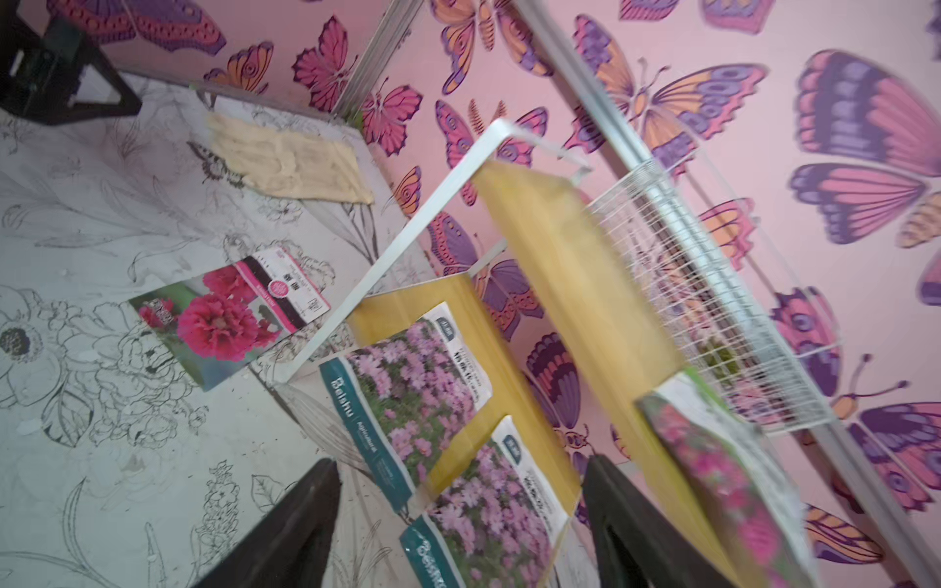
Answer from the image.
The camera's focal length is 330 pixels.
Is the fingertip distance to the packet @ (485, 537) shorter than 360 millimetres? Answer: yes
